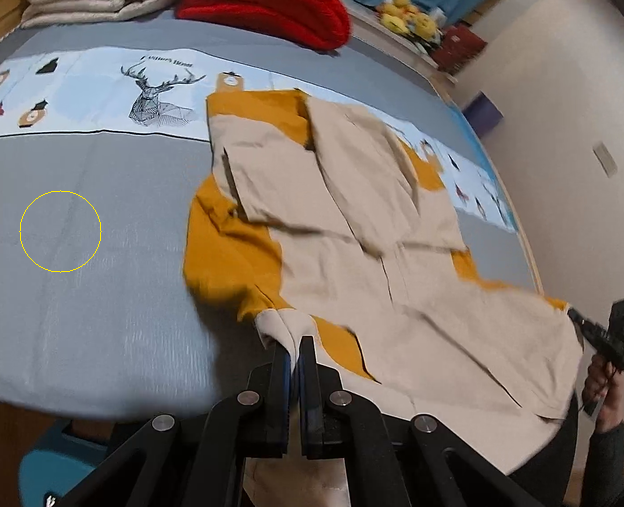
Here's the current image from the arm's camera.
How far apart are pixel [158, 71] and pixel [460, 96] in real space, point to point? 166.2 cm
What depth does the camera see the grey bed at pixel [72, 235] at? 23.1 cm
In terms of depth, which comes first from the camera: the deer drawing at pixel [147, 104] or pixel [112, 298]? Pixel [112, 298]
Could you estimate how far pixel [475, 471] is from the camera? 4.2 cm
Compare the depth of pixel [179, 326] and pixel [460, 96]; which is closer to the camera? Pixel [179, 326]
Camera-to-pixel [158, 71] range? 39.3 cm
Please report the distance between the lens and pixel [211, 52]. 48.9 cm
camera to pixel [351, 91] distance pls 69.8 cm
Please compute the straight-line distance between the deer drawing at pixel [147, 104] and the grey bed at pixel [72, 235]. 26.0 cm
